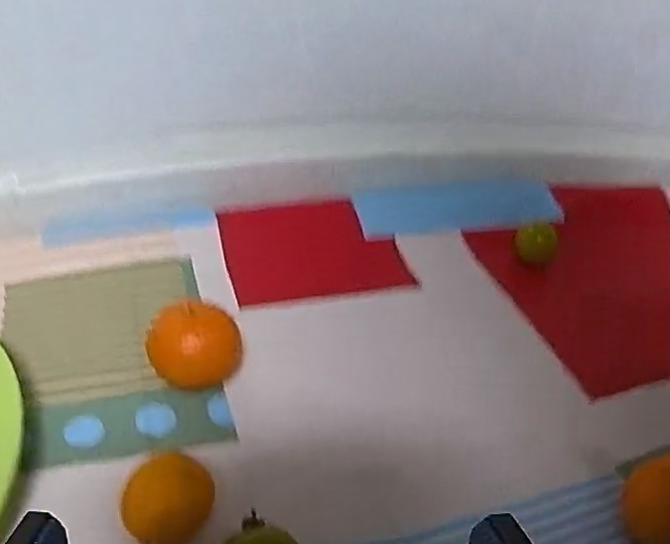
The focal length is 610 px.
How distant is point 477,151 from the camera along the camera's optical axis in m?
0.415

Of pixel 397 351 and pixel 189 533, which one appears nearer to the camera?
pixel 189 533

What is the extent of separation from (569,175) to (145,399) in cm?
35.5

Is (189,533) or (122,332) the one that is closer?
(189,533)

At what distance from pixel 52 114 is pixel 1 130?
3.2 cm

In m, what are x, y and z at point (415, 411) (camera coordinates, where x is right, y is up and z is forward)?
(0.036, -0.061, 0.263)

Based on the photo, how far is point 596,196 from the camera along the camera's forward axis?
442mm

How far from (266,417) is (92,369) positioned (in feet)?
0.280

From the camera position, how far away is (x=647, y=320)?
34.2cm

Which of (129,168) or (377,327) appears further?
(129,168)

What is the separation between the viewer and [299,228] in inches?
14.42

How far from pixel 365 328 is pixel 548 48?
258 millimetres

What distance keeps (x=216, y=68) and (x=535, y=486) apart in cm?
27.9

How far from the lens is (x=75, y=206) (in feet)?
1.112

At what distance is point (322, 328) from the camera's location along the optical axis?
30.5cm

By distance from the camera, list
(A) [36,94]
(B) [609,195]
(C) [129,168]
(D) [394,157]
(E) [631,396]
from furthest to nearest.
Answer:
(B) [609,195], (D) [394,157], (C) [129,168], (A) [36,94], (E) [631,396]

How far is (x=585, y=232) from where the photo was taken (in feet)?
1.341

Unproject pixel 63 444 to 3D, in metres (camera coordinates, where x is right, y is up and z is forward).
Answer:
(-0.111, -0.069, 0.225)

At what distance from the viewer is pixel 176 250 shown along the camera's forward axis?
0.339 metres

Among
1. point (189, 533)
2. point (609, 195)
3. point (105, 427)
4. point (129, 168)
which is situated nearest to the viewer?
point (189, 533)

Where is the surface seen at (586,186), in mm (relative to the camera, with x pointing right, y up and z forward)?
(197, 72, 449)

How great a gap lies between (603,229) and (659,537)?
0.876 feet

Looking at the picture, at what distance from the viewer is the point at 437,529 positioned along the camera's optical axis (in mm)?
211
